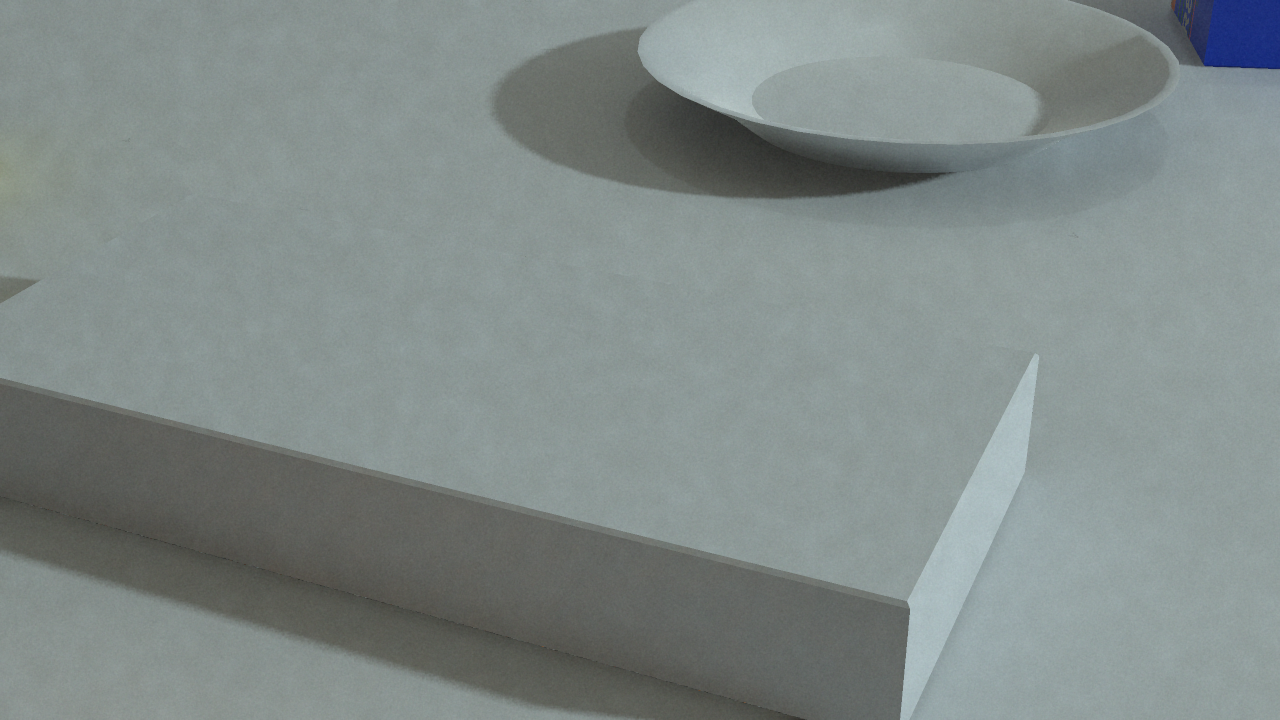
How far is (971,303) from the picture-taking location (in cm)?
43.8

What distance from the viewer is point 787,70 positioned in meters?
0.588

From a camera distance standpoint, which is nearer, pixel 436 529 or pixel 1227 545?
pixel 436 529

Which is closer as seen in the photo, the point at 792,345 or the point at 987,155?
the point at 792,345

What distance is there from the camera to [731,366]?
34.6 centimetres

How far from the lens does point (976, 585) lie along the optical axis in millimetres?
330

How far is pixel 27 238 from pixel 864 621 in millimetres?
289

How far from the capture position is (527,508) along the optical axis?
0.300 m

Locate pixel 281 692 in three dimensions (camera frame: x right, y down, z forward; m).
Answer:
(-0.062, 0.058, 0.301)

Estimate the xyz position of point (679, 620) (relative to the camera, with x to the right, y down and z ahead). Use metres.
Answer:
(0.007, 0.044, 0.296)

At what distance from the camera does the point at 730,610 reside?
0.290 m

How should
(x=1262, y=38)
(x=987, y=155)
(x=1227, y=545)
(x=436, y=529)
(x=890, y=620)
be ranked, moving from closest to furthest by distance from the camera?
(x=890, y=620), (x=436, y=529), (x=1227, y=545), (x=987, y=155), (x=1262, y=38)

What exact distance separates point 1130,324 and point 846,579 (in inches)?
6.95

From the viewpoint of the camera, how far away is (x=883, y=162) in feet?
1.670

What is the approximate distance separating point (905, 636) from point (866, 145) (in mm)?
235

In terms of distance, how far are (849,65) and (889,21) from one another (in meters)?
0.031

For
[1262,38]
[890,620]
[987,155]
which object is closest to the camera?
[890,620]

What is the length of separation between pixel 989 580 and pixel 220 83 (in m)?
0.356

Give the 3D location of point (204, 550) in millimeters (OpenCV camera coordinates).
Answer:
(-85, 37, 337)

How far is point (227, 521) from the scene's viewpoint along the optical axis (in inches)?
13.04

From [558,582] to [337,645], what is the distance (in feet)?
0.142

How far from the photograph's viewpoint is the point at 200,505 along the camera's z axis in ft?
1.090

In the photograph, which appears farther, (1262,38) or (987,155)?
(1262,38)
